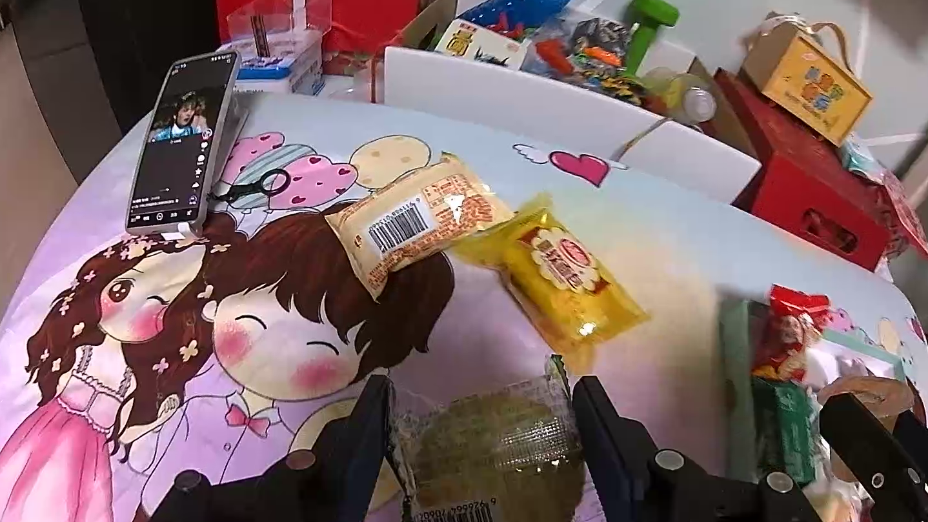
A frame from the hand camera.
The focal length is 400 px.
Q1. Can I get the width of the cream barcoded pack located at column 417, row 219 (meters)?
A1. 0.050 m

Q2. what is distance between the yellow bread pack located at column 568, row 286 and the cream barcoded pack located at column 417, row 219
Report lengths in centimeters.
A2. 9.2 cm

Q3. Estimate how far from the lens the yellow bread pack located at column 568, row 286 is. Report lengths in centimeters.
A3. 20.1 cm

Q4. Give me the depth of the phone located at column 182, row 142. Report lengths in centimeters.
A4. 22.6 cm

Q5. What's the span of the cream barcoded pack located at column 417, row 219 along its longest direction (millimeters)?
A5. 95 mm

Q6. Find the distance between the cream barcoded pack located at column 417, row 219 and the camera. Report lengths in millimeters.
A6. 222 mm

